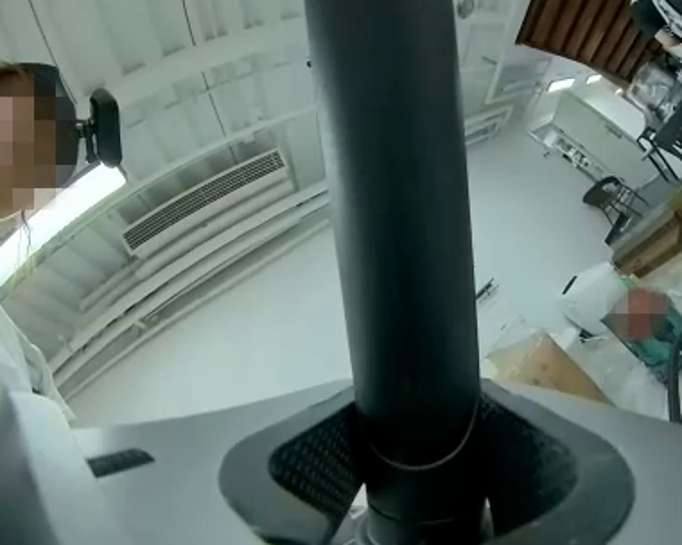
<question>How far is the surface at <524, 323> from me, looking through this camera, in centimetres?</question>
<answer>Roughly 179.9 centimetres from the viewpoint.</answer>
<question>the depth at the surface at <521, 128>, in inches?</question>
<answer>Looks like 129.4 inches.</answer>
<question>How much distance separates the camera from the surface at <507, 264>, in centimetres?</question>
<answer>229.0 centimetres or so.</answer>
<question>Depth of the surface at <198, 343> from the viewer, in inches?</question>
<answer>90.7 inches.</answer>
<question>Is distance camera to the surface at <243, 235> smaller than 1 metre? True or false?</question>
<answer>false</answer>
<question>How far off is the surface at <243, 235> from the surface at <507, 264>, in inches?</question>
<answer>Roughly 94.4 inches in a straight line.</answer>
